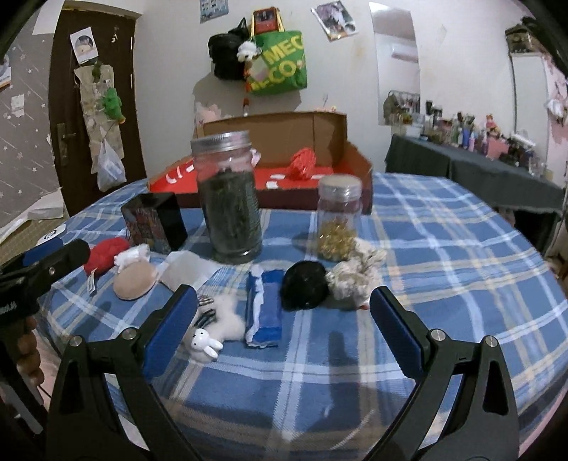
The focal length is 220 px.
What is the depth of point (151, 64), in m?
1.09
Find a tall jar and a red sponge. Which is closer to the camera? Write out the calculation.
Tall jar: at (222, 157), depth ≈ 17.0 cm
Red sponge: at (300, 170), depth ≈ 42.8 cm
Comparison: 17.0 < 42.8
Closer to the camera: tall jar
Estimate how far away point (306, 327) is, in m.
0.15
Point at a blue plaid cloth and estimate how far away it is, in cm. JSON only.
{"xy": [320, 396], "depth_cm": 9.8}
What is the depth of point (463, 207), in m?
0.29
